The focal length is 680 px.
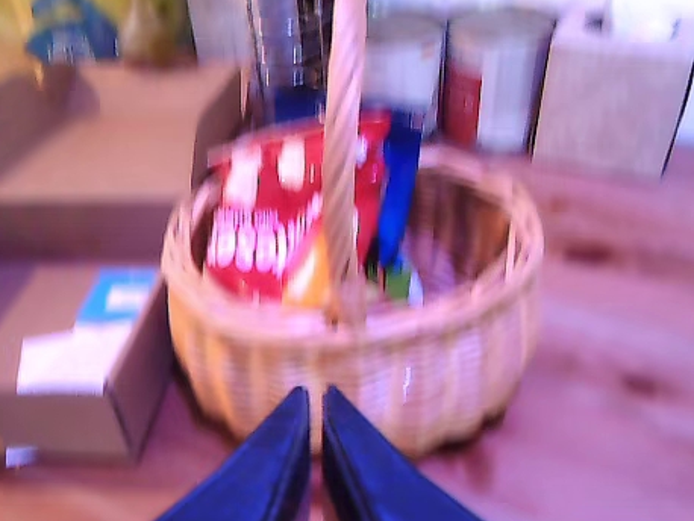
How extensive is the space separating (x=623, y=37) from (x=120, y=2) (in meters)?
0.506

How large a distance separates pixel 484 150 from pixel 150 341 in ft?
1.344

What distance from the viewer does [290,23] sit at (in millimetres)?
720

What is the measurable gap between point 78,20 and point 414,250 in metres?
0.518

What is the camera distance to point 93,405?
0.363 metres

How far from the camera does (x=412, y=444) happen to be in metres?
0.382

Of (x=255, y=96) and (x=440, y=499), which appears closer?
(x=440, y=499)

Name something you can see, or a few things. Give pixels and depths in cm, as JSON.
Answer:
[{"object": "basket", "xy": [385, 368], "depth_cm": 34.1}]

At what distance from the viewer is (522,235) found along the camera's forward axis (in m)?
0.384

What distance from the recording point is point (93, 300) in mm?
528

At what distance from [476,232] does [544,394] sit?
111 mm

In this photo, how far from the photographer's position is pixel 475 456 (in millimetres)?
405

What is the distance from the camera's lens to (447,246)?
0.475 meters

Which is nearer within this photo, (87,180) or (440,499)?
(440,499)

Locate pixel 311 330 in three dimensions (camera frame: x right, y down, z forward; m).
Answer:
(-0.017, 0.034, 0.330)

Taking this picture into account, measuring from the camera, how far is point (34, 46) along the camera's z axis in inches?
31.51

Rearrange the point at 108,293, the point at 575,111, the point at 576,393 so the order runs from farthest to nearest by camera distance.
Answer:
1. the point at 575,111
2. the point at 108,293
3. the point at 576,393

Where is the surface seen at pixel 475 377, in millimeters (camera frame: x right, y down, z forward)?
(67, 62, 365)
